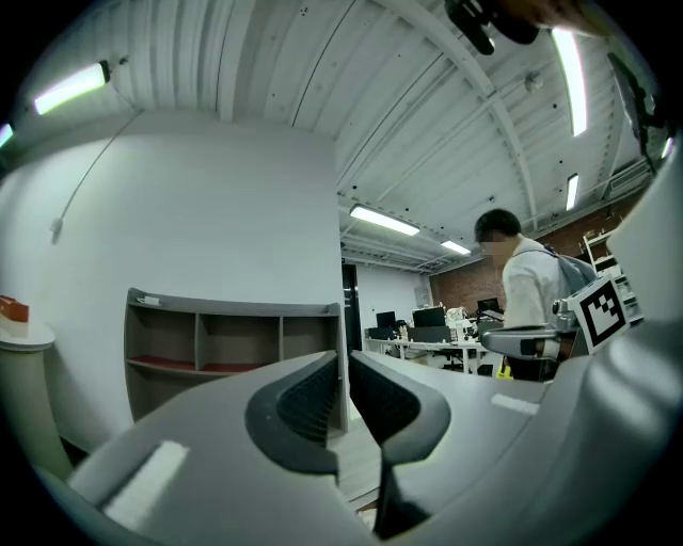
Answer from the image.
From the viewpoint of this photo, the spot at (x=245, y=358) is 0.57 metres away.
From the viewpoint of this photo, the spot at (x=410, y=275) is 5.09 metres away.
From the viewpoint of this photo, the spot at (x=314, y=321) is 0.76 metres away.
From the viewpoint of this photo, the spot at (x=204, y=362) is 0.45 metres away.
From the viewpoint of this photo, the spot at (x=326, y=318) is 0.79 metres away.
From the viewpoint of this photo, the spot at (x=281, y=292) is 0.72 metres away.
